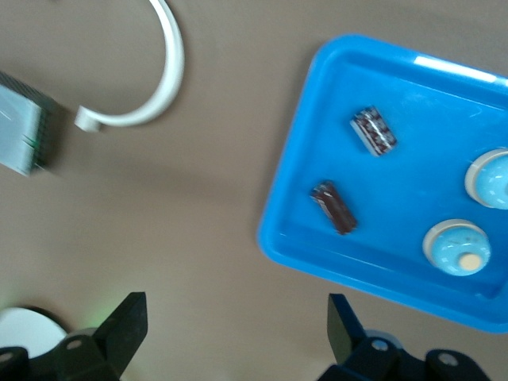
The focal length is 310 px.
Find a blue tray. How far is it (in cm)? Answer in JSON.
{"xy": [443, 107], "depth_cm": 32.1}
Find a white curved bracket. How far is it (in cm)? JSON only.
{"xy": [89, 121], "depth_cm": 36.7}
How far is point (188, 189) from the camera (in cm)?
40.0
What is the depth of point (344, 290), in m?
0.41
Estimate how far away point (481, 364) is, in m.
0.42
